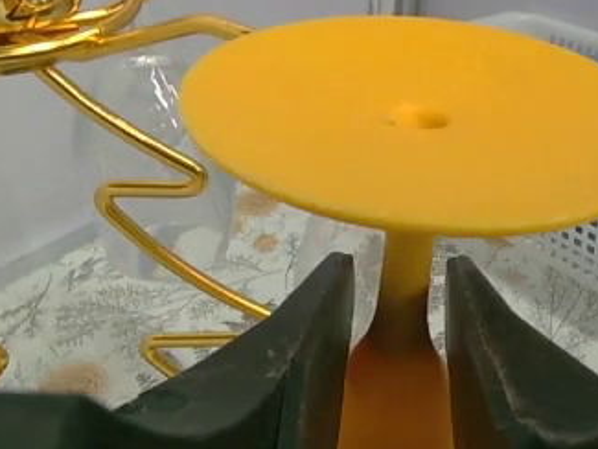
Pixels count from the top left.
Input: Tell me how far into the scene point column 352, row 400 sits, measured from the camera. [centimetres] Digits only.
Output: 12.9
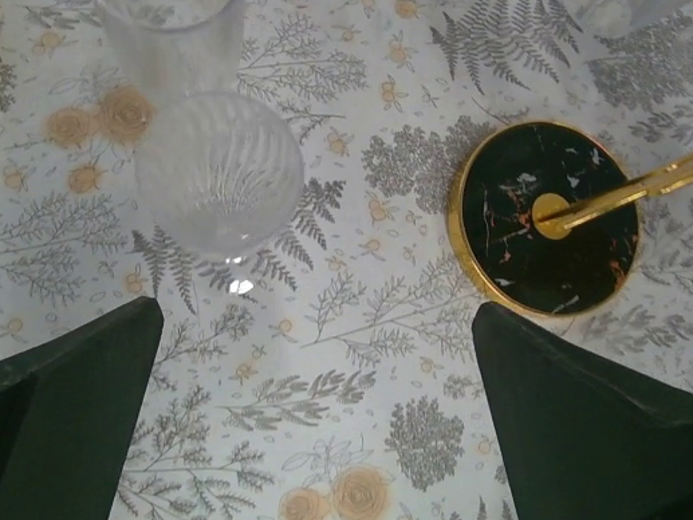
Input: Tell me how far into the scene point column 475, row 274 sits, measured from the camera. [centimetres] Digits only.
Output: 39.1
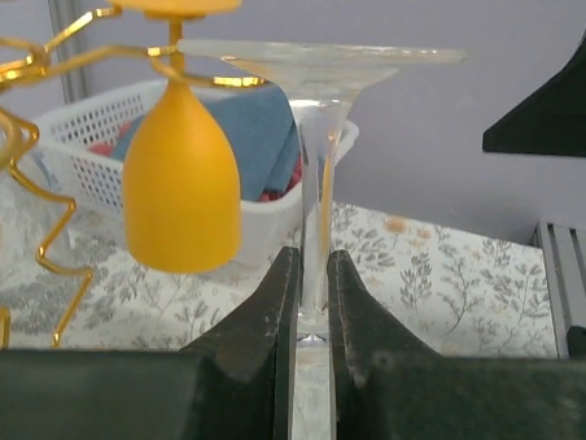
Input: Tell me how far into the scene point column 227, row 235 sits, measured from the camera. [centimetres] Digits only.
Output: 34.5
